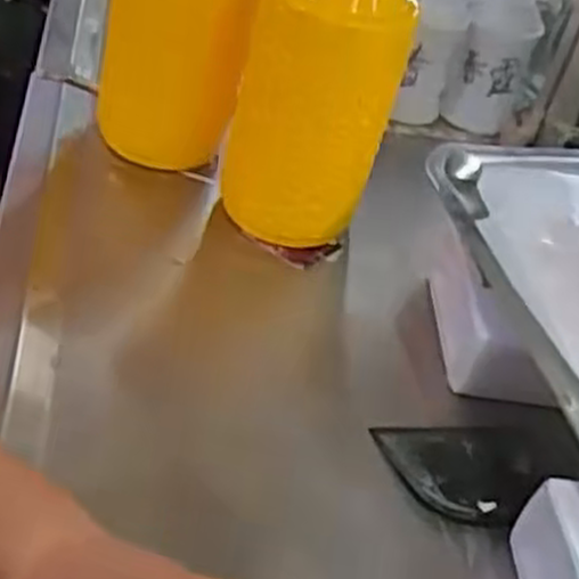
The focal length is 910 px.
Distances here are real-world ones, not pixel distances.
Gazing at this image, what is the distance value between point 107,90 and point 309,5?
0.660 ft

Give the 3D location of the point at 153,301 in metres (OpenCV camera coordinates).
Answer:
(-0.083, 0.007, 0.554)

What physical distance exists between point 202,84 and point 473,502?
0.962ft

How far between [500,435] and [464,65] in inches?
12.74

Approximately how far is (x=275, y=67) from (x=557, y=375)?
22.5 cm

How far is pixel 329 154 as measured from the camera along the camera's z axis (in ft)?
1.787

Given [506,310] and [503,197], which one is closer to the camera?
[506,310]

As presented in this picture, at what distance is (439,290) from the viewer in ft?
1.741

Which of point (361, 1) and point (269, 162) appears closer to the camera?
point (361, 1)

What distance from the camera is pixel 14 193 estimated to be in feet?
1.777

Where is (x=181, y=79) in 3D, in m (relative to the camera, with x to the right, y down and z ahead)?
(-0.067, -0.132, 0.566)

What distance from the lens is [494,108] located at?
0.712 m

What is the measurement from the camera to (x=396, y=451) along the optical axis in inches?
17.96

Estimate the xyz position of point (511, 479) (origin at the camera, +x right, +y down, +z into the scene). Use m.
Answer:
(0.107, 0.091, 0.450)

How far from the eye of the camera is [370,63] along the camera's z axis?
48.2cm

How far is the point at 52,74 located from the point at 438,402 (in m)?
0.357

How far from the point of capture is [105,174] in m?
0.589

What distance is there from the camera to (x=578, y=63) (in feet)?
2.146

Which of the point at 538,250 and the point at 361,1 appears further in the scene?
the point at 538,250

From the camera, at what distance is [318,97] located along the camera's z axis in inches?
20.25

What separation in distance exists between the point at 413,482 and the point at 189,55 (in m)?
0.282
